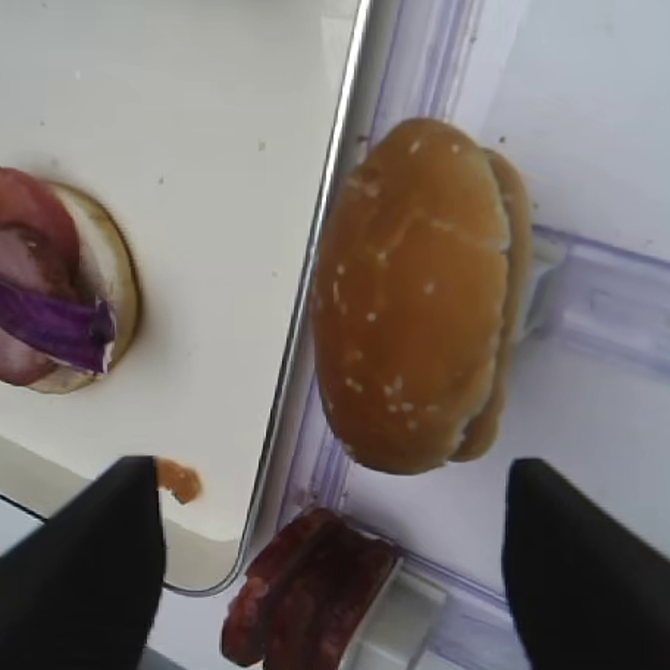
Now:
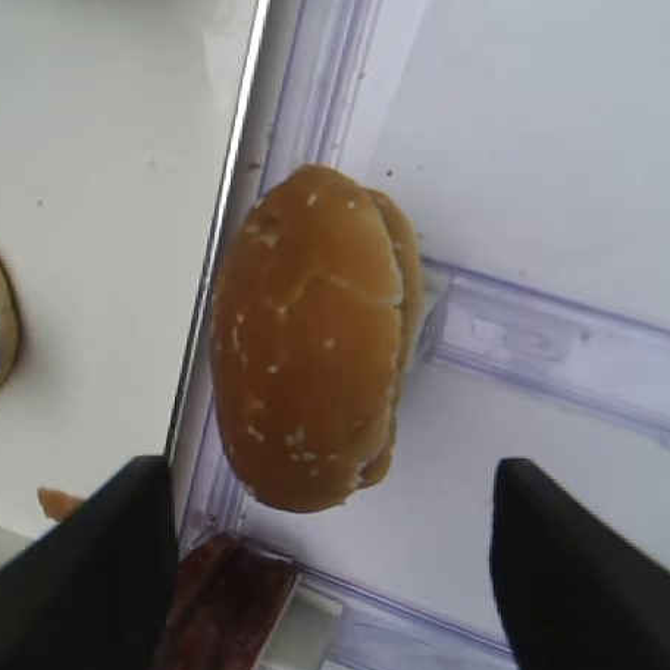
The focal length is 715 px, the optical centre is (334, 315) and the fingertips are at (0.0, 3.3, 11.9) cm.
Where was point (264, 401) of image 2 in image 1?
[363, 351]
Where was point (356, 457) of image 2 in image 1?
[457, 411]
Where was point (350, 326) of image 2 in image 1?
[451, 270]
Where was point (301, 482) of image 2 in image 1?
[400, 436]
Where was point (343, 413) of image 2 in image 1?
[442, 361]
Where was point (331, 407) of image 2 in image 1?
[431, 355]
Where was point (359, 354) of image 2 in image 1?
[460, 299]
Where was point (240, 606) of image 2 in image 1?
[337, 581]
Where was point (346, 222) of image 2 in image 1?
[449, 165]
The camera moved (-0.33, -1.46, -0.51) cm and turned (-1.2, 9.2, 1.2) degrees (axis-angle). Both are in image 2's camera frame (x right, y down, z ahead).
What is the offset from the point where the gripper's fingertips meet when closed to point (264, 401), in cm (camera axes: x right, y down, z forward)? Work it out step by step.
Same point in image 1: (363, 351)
Lens distortion: small
Without the rotation = (363, 351) rotated by (1.2, -9.2, -1.2) degrees = (248, 337)
Shift in y = 337 - 401 = -64 px
Pixels from centre = 337 - 315 = 22 px
Depth = (focal length × move down - pixels from centre × move ahead) / shift = (715 × (-1.46) - 22 × (-0.51)) / (-64) = (-1043.9 - (-11.22)) / (-64) = -1032.68 / (-64) = 16.1 cm
Right of the camera = (x - centre x) × depth / focal length = (264 - 334) × 16.1 / 715 = -1.6 cm
Down from the camera = (y - centre y) × depth / focal length = (401 - 315) × 16.1 / 715 = 1.9 cm
From the fingertips = (right, down, depth) - fingertips = (-1.6, 1.9, 16.1) - (0.0, 3.3, 11.9) = (-1.6, -1.4, 4.2) cm
Between the fingers? no
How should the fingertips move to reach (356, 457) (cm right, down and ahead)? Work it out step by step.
Same point in image 1: (457, 411)
Lens distortion: small
Without the rotation = (457, 411) rotated by (1.2, -9.2, -1.2) degrees = (343, 393)
Shift in y = 393 - 457 = -64 px
Pixels from centre = 393 - 315 = 78 px
Depth = (focal length × move down - pixels from centre × move ahead) / shift = (715 × (-1.46) - 78 × (-0.51)) / (-64) = (-1043.9 - (-39.78)) / (-64) = -1004.12 / (-64) = 15.7 cm
Right of the camera = (x - centre x) × depth / focal length = (356 - 334) × 15.7 / 715 = 0.5 cm
Down from the camera = (y - centre y) × depth / focal length = (457 - 315) × 15.7 / 715 = 3.1 cm
From the fingertips = (right, down, depth) - fingertips = (0.5, 3.1, 15.7) - (0.0, 3.3, 11.9) = (0.5, -0.2, 3.8) cm
Between the fingers? no
